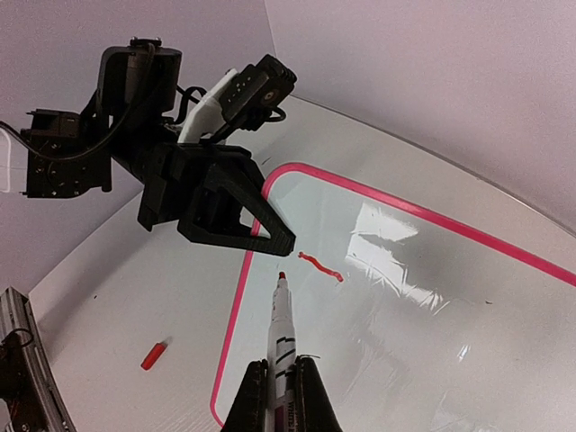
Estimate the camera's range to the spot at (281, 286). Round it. Estimated at 14 centimetres.
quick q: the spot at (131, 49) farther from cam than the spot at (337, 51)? no
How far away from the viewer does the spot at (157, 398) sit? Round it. 32 centimetres, roughly.
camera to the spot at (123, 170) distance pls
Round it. 53 centimetres, roughly.
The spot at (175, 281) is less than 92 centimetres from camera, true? yes
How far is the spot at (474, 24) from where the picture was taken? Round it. Estimated at 31 centimetres.
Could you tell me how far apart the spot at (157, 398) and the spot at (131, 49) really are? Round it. I'd say 38 centimetres.
